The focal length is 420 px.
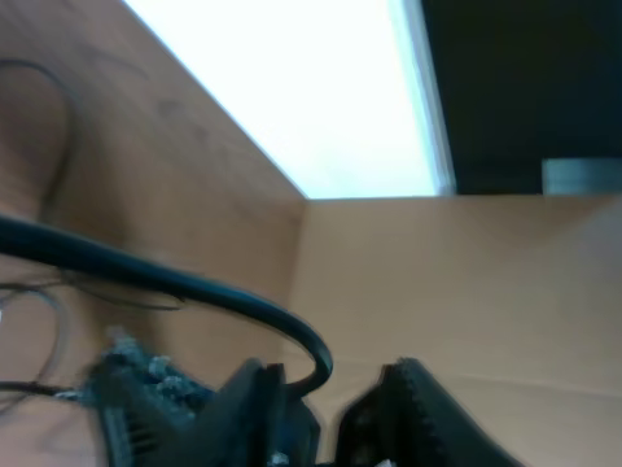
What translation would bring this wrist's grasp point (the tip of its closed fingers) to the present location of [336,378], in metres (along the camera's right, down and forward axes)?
(0.056, 0.302, 0.882)

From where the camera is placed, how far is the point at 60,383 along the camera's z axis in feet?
1.710

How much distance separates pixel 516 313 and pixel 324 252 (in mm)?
470

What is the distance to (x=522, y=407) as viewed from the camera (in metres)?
0.806

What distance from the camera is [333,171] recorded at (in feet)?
3.239

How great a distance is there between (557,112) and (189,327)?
2.463ft

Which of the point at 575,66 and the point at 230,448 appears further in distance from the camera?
the point at 575,66

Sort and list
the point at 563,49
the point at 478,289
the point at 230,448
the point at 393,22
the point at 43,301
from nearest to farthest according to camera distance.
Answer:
the point at 230,448, the point at 43,301, the point at 393,22, the point at 563,49, the point at 478,289

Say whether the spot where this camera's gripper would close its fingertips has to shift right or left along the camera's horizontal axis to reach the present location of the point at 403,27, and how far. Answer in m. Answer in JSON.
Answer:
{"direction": "right", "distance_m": 0.123}

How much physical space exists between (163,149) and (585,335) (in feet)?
2.793

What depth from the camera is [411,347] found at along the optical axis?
0.929 m

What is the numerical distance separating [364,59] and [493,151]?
1.254ft

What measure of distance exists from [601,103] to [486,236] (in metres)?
0.354

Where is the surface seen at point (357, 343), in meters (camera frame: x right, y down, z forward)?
(0.109, 0.256, 0.981)

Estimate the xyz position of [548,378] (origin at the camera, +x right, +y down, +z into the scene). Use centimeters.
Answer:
(47.1, 28.6, 80.4)

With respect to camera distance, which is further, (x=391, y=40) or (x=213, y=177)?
(x=213, y=177)

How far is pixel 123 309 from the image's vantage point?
60.5cm

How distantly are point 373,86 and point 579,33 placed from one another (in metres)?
0.302

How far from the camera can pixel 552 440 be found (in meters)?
0.770

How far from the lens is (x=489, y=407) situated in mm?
829

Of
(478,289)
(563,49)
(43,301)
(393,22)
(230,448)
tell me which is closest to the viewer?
(230,448)

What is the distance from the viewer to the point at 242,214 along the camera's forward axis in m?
0.876

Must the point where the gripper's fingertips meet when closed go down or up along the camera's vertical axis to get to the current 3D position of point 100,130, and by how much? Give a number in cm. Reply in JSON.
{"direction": "up", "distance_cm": 16.9}

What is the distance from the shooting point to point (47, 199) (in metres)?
0.500

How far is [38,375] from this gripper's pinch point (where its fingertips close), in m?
0.528

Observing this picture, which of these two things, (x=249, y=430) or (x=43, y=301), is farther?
(x=43, y=301)

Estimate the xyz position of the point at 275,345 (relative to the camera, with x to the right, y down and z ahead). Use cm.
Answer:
(-8.5, 27.0, 102.2)
